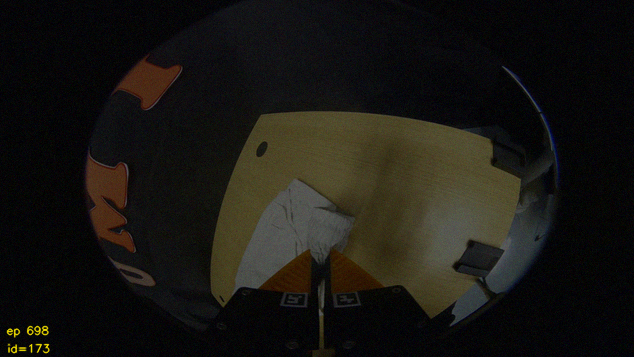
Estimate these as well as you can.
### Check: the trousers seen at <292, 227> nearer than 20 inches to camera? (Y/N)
Y.

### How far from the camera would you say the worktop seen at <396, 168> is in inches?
9.1 inches.

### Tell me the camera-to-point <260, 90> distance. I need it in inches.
17.2 inches.

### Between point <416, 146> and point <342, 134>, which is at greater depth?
Point <342, 134>.

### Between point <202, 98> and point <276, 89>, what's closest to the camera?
Point <202, 98>.

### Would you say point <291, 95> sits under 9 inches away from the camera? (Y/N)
N.

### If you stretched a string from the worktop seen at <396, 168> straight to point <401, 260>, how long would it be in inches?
6.4 inches.

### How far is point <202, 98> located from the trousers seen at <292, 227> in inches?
19.0 inches.

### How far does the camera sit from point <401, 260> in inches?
7.4 inches.

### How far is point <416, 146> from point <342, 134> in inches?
6.0 inches.

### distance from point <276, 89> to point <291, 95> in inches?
3.5 inches.

